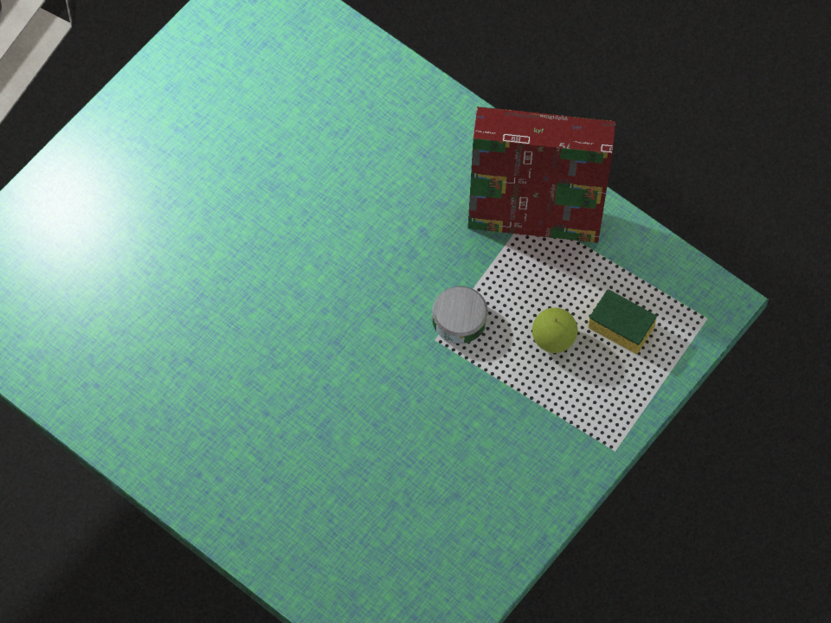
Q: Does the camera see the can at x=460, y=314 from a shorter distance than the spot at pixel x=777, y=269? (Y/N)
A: Y.
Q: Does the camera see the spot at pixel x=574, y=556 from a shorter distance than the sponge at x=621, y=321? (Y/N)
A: N.
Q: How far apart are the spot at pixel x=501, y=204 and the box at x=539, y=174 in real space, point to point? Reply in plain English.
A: Somewhere around 12 cm.
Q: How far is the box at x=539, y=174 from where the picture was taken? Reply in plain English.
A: Approximately 396 cm.
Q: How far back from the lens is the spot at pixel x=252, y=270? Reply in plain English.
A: The spot at pixel x=252, y=270 sits about 411 cm away.
